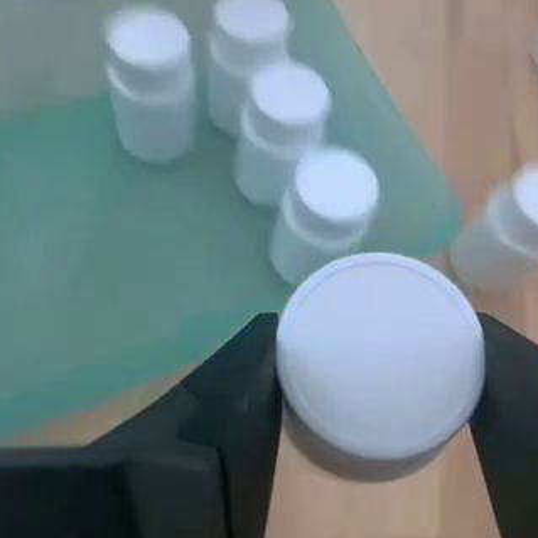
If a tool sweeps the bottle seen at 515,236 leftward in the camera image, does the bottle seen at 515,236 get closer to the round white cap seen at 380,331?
yes

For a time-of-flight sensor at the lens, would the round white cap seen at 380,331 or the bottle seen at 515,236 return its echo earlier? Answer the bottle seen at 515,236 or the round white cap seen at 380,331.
the round white cap

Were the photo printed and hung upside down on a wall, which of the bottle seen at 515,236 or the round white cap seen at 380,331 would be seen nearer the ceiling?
the round white cap

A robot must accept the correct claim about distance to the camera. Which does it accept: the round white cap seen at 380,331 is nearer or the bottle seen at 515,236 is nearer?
the round white cap is nearer

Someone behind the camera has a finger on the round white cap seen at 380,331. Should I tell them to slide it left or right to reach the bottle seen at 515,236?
right

